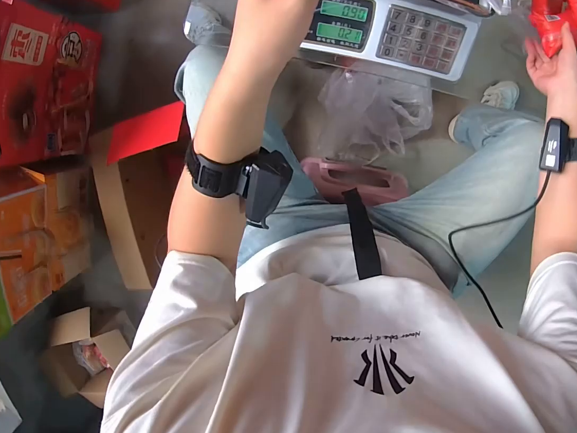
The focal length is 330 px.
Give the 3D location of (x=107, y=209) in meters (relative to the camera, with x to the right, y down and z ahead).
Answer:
(-0.488, -0.002, 0.768)

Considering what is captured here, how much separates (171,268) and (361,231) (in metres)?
0.25

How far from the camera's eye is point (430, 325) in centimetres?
29.0

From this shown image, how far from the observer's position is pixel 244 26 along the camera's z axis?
0.682ft

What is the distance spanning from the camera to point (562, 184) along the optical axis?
0.989ft

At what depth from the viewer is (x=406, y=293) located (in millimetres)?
341

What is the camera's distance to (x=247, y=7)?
0.20 m

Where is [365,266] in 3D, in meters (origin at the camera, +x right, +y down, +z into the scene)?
(0.093, 0.063, 0.395)

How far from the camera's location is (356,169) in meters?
0.84

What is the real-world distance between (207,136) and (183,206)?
9.2cm

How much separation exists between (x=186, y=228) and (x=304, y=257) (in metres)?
0.16

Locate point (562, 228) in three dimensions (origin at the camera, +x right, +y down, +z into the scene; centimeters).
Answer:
(33.6, 2.7, 30.0)

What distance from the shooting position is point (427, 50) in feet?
1.26

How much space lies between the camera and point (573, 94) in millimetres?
298

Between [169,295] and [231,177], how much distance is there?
0.410 feet

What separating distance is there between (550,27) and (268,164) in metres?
0.52

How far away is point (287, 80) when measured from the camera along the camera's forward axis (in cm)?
85.4
